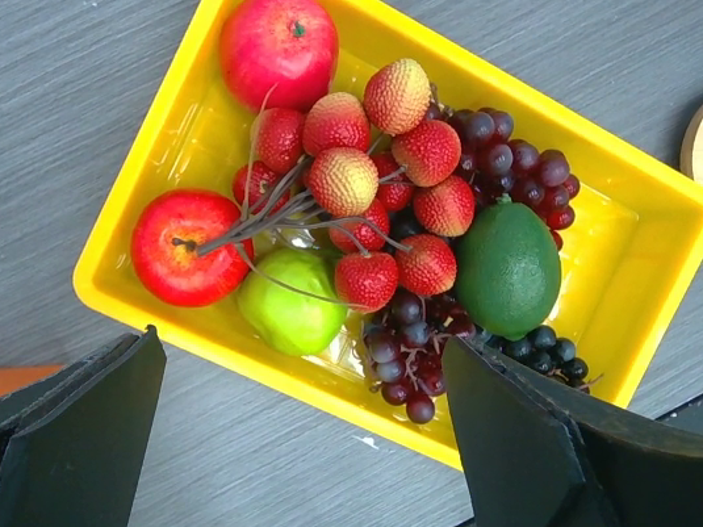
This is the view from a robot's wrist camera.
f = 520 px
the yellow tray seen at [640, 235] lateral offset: Right: 26 centimeters.
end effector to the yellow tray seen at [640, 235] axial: 20 centimeters.
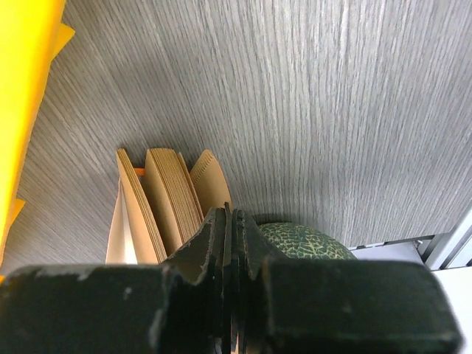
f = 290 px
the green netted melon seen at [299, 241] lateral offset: Right: 4 centimeters.
